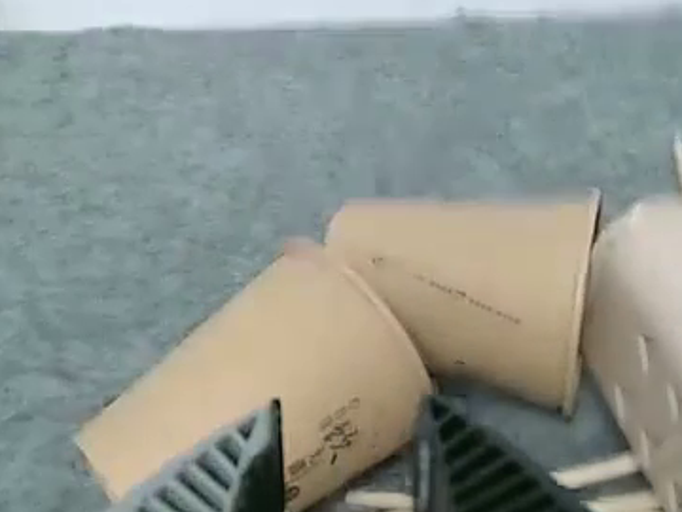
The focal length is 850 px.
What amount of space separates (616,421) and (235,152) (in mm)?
203

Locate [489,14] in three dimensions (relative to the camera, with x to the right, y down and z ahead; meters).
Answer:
(0.081, -0.132, 0.467)

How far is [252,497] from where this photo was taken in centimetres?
11.0

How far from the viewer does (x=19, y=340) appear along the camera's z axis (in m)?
0.31

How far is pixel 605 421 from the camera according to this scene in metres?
0.28

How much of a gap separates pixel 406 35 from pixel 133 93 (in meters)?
0.14

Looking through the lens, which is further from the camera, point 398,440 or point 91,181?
point 91,181

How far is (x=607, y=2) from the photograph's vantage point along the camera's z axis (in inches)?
18.46

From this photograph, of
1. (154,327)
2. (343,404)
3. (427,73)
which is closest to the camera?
(343,404)

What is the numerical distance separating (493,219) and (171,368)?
10.9 centimetres

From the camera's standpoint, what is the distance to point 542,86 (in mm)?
416

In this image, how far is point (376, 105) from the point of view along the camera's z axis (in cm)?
41.0

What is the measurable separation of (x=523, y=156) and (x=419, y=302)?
144 mm

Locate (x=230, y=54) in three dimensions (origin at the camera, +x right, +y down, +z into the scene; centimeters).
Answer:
(-5.7, -10.4, 44.6)

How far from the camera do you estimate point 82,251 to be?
0.34 meters

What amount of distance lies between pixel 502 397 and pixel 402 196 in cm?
10.9

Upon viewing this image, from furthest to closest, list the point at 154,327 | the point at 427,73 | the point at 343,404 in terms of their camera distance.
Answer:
the point at 427,73 > the point at 154,327 > the point at 343,404

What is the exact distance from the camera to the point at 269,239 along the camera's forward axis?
0.35 m

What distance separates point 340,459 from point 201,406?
0.04 meters

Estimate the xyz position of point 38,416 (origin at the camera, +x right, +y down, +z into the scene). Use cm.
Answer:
(-10.0, 5.3, 28.8)

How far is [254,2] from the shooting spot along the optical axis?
1.510 feet

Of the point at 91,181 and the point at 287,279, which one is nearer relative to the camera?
the point at 287,279

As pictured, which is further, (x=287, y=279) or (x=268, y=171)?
(x=268, y=171)
